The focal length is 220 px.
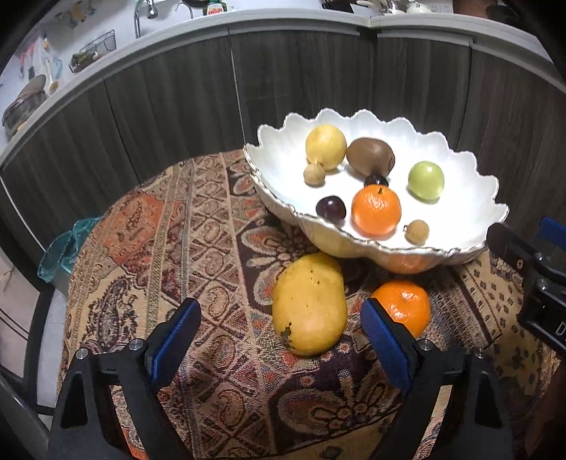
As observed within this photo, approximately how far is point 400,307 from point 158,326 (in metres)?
0.131

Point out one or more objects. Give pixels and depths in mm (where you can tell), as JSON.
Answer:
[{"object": "lemon", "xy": [325, 145], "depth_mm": 236}, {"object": "green fruit", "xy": [425, 180], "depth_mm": 199}, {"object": "teal-lined bin", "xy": [64, 247]}, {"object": "white scalloped bowl", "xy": [272, 166], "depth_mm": 226}, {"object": "yellow mango", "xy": [310, 307], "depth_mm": 119}, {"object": "kiwi", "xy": [369, 155], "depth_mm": 220}]

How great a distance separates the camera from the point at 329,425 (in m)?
0.093

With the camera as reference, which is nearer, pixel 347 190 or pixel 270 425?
pixel 270 425

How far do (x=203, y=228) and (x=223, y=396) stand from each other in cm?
16.2

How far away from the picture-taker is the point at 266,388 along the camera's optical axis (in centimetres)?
11.3

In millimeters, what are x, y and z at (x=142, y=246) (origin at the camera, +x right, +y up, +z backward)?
(-152, -7, -205)

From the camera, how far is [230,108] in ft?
1.801

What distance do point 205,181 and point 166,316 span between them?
0.637 ft

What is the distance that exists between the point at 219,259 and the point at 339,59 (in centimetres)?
68.2

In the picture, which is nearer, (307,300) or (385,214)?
(307,300)

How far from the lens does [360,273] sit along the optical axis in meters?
0.171

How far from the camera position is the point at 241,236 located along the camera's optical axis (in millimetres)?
208

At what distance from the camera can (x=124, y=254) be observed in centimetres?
19.8

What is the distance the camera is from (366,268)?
17.3cm

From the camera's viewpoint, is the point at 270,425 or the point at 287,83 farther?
the point at 287,83

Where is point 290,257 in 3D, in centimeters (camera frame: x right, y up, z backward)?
(0.9, -1.5, -18.7)

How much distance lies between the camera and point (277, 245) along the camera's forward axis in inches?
7.79
